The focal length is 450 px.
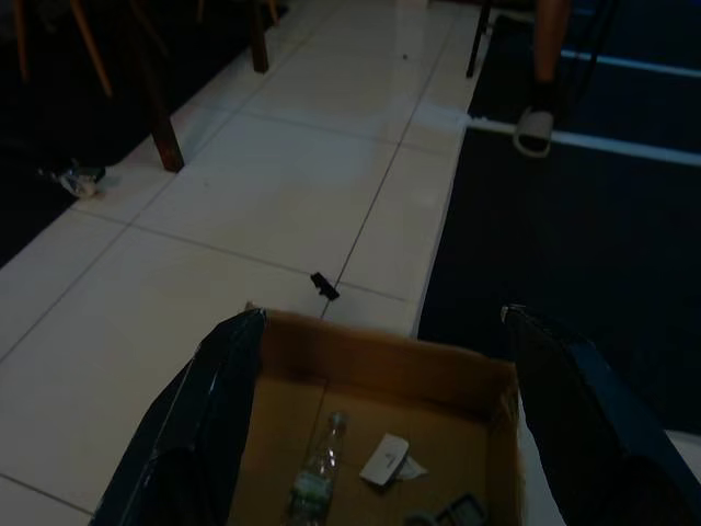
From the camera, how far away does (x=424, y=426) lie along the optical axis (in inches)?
29.45

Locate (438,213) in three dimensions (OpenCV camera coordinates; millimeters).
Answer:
(214, -114, 1089)

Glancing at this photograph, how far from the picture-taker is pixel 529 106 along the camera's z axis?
1.300 metres

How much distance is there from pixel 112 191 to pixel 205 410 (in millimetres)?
1228

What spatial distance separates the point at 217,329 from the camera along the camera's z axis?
9.6 cm

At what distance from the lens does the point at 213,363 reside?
81 mm

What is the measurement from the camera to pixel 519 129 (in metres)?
1.246

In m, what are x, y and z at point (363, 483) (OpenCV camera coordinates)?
(0.019, 0.347, 0.691)

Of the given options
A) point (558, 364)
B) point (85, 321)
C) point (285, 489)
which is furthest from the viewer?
point (85, 321)

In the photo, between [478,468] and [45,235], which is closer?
[478,468]

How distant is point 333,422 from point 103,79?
1241mm

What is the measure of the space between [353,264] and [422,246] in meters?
0.167

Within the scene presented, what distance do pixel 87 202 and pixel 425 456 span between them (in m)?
0.987

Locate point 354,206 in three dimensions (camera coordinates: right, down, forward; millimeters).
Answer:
(8, -132, 1103)

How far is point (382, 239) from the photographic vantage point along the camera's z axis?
103.5cm

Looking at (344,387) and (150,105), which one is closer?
(344,387)

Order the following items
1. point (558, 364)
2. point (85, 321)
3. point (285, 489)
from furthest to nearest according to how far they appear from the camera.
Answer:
1. point (85, 321)
2. point (285, 489)
3. point (558, 364)

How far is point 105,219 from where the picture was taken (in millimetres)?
1071

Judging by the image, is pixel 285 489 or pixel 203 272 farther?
pixel 203 272

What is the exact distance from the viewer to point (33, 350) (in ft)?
2.821

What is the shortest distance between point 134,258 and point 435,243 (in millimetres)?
681

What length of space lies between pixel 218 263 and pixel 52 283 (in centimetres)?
35.2

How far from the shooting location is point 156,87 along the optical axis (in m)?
1.020
